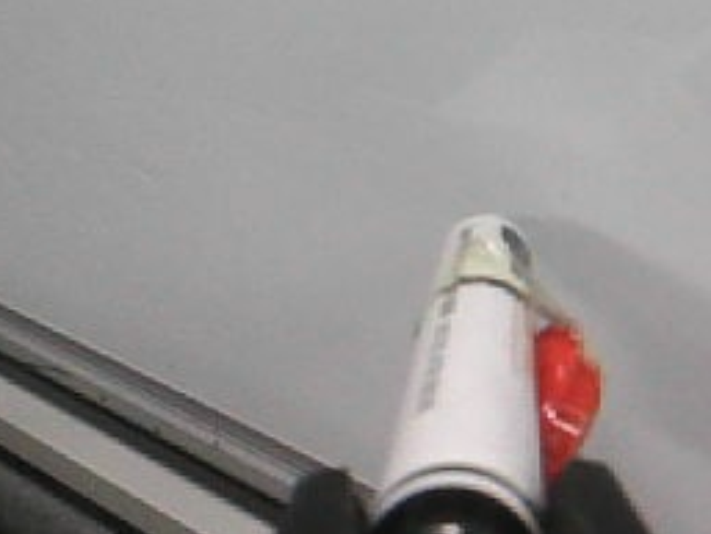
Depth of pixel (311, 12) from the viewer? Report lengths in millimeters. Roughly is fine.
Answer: The camera is 262 millimetres from pixel (311, 12).
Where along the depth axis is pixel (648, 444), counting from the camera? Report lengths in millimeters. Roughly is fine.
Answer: The camera is 263 millimetres from pixel (648, 444).
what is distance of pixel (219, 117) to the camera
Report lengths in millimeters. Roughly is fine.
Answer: It's about 302 millimetres away.
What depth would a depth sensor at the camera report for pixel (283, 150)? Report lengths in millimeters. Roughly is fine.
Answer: Somewhere near 293 millimetres.
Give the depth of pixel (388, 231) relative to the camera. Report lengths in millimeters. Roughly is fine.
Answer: Approximately 283 millimetres.
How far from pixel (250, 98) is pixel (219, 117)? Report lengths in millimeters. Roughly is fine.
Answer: The distance is about 14 millimetres.
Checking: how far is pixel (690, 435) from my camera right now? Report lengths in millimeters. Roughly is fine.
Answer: Approximately 253 millimetres.
